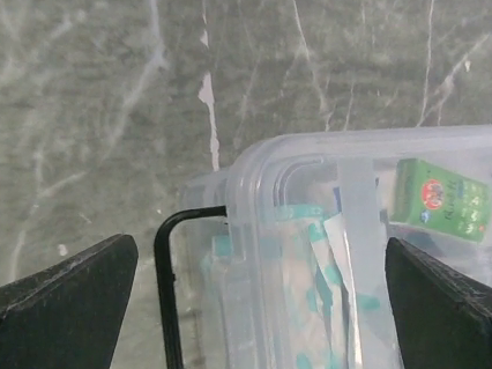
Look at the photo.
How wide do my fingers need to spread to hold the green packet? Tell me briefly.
Best guess: 1.2 inches.

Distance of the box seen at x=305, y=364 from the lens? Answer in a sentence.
The camera is 7.6 inches from the box seen at x=305, y=364.

